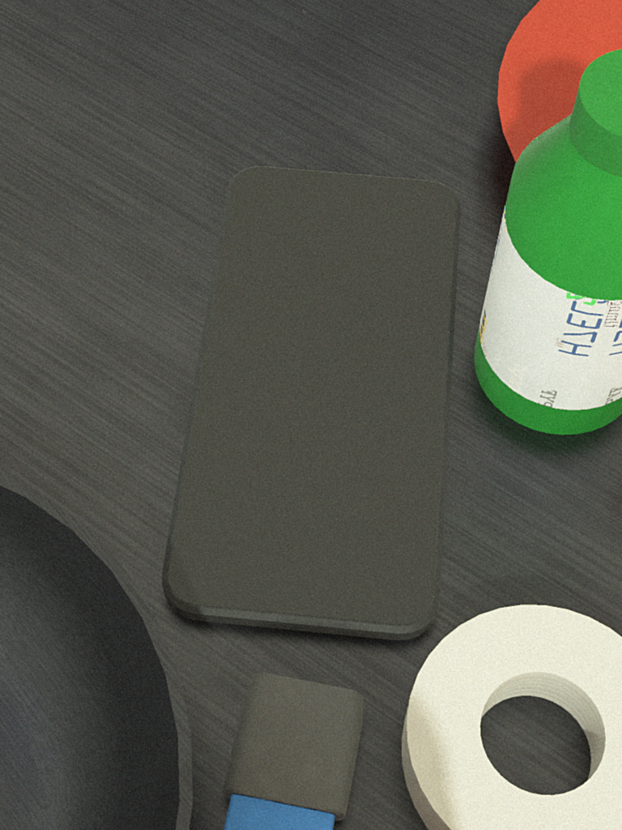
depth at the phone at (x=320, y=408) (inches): 15.7
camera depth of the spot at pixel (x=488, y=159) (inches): 18.1
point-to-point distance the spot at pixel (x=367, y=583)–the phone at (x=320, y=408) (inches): 2.3
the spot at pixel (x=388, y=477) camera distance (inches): 15.3
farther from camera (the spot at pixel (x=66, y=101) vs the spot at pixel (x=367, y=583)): spot at pixel (x=66, y=101)
